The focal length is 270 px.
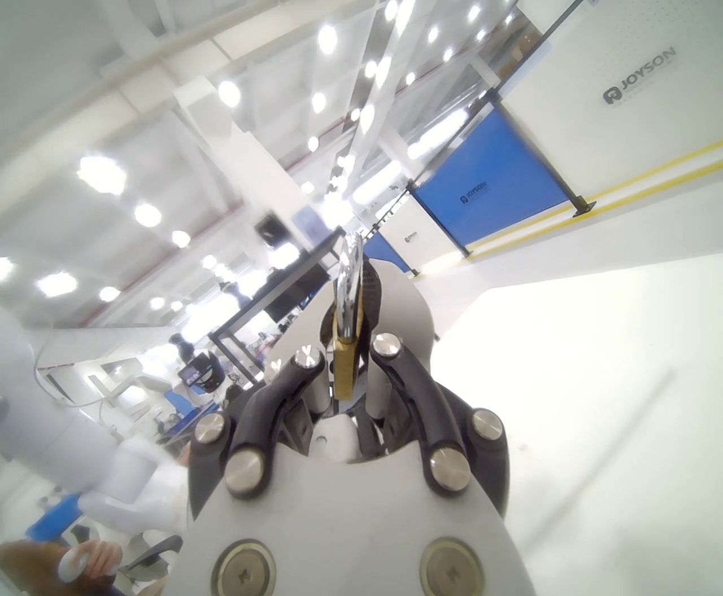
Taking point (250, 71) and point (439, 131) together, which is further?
point (439, 131)

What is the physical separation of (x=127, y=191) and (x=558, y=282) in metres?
4.698

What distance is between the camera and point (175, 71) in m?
2.561

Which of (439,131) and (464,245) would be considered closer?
(464,245)

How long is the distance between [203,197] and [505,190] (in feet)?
14.806

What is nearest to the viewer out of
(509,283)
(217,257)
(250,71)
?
(509,283)

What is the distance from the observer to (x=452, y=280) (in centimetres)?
306.8

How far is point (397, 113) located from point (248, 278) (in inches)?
188.66

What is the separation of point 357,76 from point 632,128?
14.109 ft

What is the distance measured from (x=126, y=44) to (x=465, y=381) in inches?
151.81

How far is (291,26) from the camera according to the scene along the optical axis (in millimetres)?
2784

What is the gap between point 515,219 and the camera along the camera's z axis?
100.38 inches

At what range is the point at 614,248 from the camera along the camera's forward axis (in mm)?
1400

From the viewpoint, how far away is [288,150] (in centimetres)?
489.2

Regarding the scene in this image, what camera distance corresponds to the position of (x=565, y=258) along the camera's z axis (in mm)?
1687

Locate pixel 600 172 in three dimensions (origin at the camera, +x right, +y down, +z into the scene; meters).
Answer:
(1.652, -0.785, 1.768)

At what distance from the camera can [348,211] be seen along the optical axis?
6.194 metres

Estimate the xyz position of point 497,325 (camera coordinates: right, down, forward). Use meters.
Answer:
(0.281, 0.079, 0.546)

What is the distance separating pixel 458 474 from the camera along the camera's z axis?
62 millimetres

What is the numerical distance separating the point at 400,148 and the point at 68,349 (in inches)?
277.62

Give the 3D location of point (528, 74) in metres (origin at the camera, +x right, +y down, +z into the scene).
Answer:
(1.087, -1.364, 1.646)

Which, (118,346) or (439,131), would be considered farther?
(439,131)

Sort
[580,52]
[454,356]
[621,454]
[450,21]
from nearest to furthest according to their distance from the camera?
[621,454] < [454,356] < [580,52] < [450,21]
